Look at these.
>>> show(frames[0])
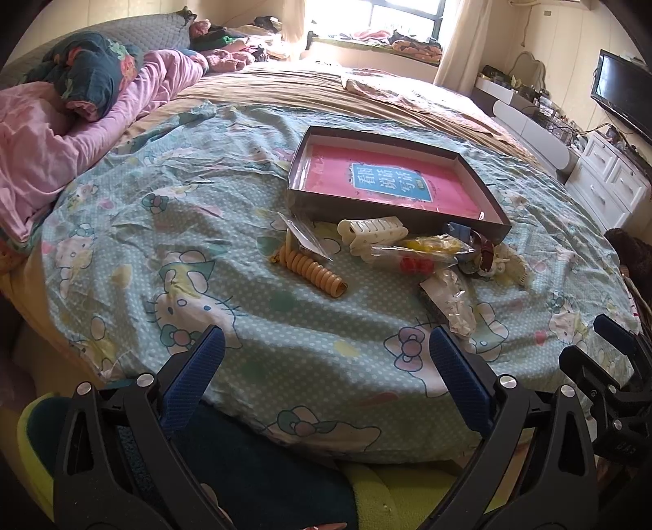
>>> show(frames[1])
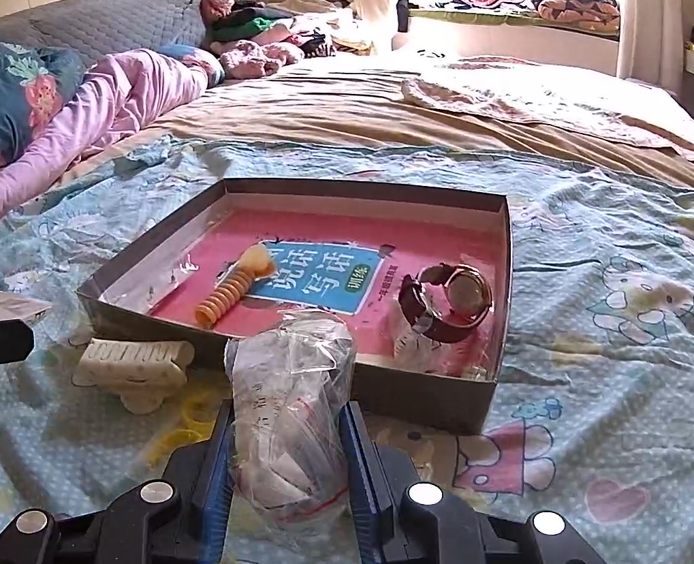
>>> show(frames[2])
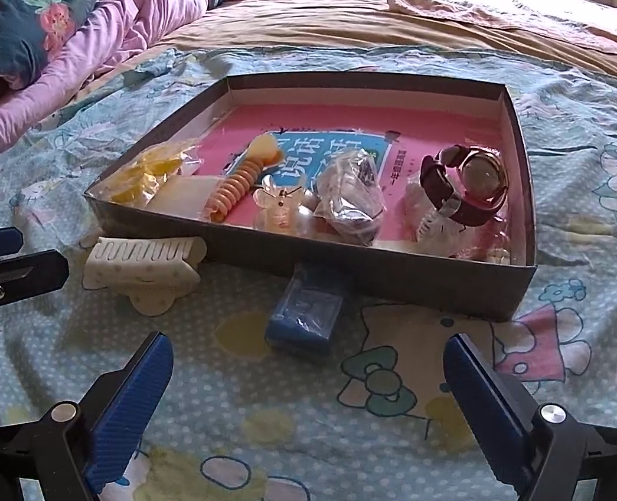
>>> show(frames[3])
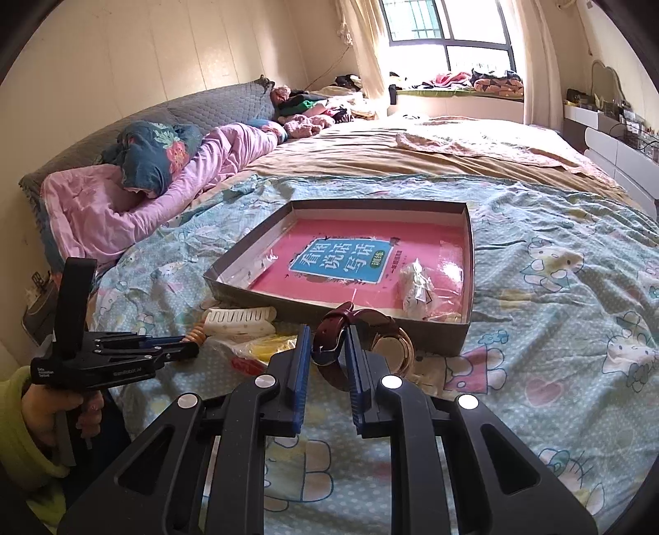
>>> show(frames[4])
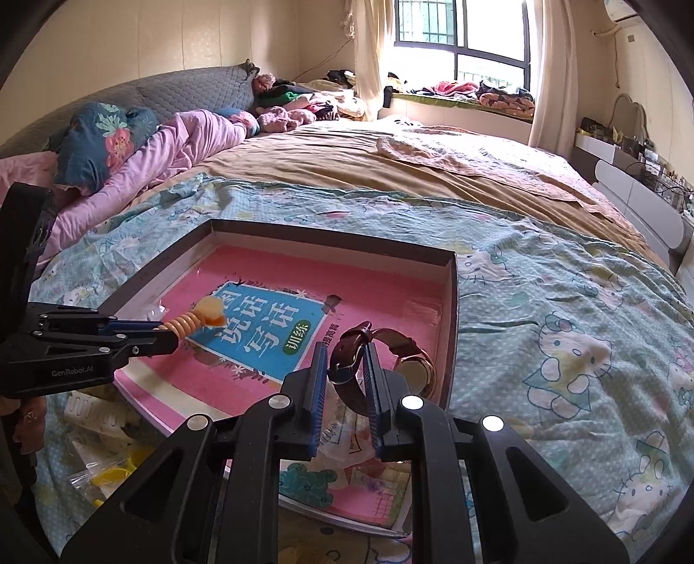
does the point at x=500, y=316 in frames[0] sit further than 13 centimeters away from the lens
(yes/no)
Yes

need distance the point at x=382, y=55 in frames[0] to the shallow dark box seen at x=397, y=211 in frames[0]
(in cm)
285.8 centimeters

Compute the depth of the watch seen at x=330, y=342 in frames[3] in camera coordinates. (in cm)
11.9 centimeters

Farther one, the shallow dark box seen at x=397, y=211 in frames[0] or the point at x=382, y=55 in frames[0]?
The point at x=382, y=55 in frames[0]

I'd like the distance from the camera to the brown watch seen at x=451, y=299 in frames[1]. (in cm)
28.2 centimeters

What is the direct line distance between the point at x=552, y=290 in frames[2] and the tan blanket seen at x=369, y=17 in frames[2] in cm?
72.1 centimeters

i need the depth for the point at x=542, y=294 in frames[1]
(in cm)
29.5 centimeters

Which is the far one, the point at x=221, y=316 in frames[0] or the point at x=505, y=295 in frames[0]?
The point at x=505, y=295 in frames[0]

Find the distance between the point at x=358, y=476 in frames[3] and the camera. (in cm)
12.4 centimeters

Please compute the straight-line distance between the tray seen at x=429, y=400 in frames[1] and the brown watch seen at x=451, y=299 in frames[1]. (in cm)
9.7 centimeters

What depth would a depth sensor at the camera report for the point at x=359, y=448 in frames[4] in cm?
12.1 centimeters

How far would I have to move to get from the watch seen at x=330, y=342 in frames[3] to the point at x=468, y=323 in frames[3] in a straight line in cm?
11.2 centimeters

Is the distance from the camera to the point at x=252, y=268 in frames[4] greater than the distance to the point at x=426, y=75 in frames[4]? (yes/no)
No

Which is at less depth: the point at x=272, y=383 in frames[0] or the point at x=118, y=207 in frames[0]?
The point at x=272, y=383 in frames[0]

